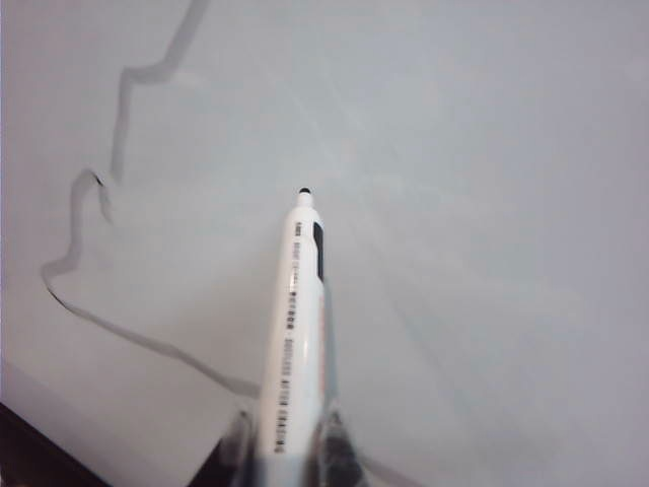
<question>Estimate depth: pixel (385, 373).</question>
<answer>0.215 m.</answer>
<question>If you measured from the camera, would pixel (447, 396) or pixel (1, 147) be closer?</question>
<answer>Pixel (447, 396).</answer>
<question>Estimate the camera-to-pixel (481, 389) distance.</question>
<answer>0.194 m.</answer>
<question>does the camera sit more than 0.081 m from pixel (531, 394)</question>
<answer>Yes.</answer>
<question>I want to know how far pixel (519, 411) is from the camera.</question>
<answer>0.188 m.</answer>
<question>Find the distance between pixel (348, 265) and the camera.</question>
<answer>0.213 m.</answer>
